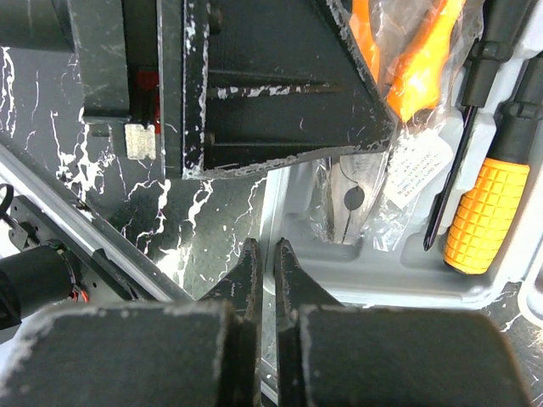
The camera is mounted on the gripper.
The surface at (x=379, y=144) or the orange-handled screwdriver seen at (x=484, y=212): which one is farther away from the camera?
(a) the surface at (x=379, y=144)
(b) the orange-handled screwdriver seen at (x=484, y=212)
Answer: (b) the orange-handled screwdriver seen at (x=484, y=212)
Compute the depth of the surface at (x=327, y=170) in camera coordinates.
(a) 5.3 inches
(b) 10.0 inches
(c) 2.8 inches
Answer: (a) 5.3 inches
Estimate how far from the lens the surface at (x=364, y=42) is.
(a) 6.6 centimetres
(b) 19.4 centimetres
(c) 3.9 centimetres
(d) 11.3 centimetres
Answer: (d) 11.3 centimetres
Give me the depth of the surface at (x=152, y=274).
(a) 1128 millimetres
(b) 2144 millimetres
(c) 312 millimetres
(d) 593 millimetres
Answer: (c) 312 millimetres
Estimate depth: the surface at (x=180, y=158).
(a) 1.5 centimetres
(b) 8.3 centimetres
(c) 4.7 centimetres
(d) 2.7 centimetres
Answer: (b) 8.3 centimetres
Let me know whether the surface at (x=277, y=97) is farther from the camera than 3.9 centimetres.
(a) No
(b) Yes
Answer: (b) Yes
